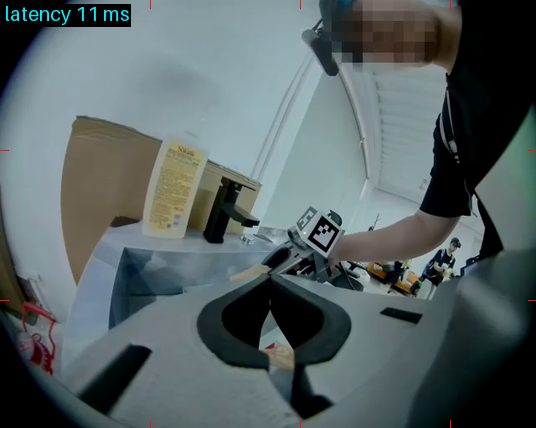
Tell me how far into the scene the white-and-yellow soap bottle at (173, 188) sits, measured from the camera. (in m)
0.21
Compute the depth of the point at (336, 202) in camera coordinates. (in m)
1.75
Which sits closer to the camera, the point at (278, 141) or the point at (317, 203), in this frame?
point at (278, 141)
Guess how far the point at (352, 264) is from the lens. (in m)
1.19
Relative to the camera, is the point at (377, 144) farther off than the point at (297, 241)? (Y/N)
Y
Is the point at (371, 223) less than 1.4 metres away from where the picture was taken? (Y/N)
N
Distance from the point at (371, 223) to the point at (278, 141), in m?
4.27
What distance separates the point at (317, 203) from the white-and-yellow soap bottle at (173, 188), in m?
1.36
